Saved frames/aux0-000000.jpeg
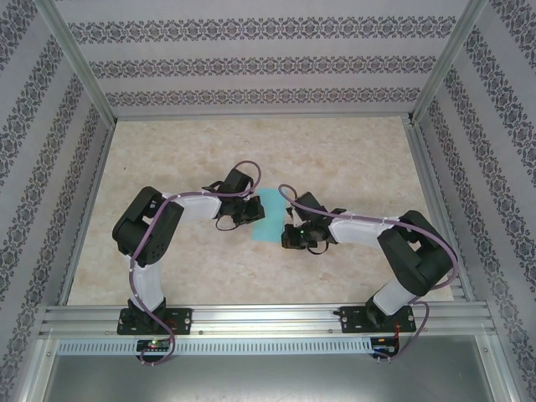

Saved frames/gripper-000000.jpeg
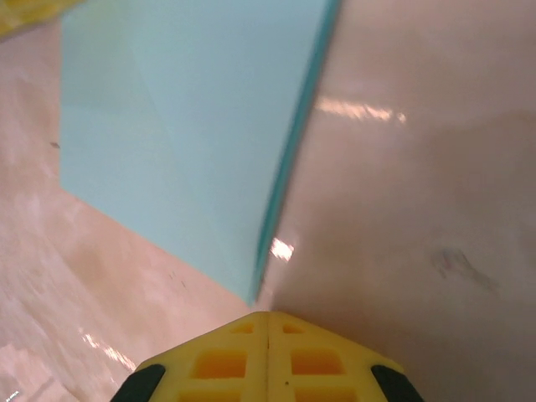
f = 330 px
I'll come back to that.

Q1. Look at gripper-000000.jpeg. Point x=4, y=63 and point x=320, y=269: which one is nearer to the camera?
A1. The closer one is point x=320, y=269.

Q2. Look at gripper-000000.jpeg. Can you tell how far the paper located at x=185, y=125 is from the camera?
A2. It's 9.4 centimetres away.

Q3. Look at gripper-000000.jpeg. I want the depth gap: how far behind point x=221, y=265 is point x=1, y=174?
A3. 5.5 centimetres, approximately.

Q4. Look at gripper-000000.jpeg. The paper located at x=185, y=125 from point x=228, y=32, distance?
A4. Around 2.8 centimetres, point to point.

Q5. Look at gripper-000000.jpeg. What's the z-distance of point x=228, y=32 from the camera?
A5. The depth is 8.2 centimetres.

